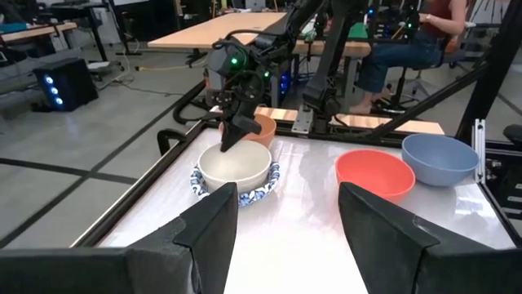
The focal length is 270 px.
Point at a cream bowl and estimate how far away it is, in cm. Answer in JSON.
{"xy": [240, 166], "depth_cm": 67.0}
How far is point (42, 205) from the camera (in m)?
1.902
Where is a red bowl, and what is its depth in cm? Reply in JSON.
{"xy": [369, 167], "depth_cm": 63.7}
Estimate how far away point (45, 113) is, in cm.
338.7
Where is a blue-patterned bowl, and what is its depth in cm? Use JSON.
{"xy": [249, 197], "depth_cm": 54.9}
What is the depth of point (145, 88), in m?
4.140
